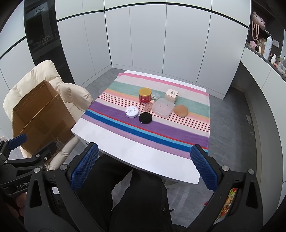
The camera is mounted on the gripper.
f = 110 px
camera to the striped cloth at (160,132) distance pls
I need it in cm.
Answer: 40.6 centimetres
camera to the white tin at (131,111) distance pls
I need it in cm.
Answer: 45.3 centimetres
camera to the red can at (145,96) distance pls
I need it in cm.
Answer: 45.4 centimetres
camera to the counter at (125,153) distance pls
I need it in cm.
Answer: 35.4 centimetres
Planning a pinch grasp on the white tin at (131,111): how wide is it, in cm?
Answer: 5.7 centimetres
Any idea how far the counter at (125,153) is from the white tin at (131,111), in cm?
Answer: 17.4 centimetres
